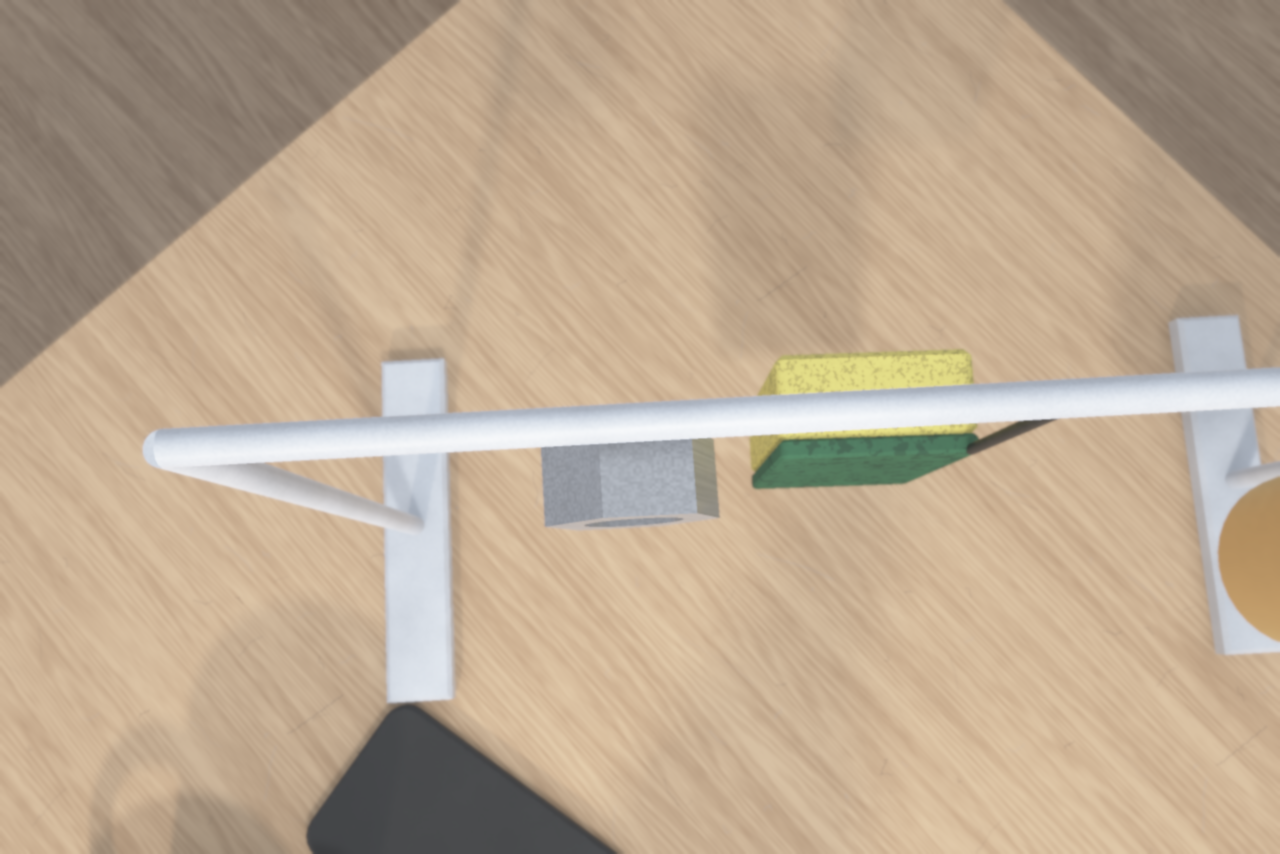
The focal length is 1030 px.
In this picture, how far from the camera is the nut located at x=629, y=484? Use inches. Answer in JSON. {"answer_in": 9.3}
How far back from the sponge located at x=861, y=446 is the surface at x=833, y=479 along the optical axis? Use inches. Answer in JSON. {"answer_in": 2.5}
does the surface at x=336, y=437 sit further than 4 inches away from the lens
Answer in JSON. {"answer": true}
Depth to the surface at x=741, y=642, please. Use inches. Answer in JSON. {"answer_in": 19.1}
How much distance separates the camera from the surface at x=461, y=427? Use inches. Answer in JSON. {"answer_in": 8.8}
Which one is more in the foreground, the surface at x=368, y=241 or the surface at x=178, y=439? Answer in JSON. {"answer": "surface at x=178, y=439"}
Say how far the surface at x=833, y=479 is from the nut located at x=629, y=484. Use inches. Answer in JSON. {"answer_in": 6.1}
What depth would a depth sensor at the camera report for the surface at x=794, y=809? Use inches. Answer in JSON. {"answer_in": 18.6}
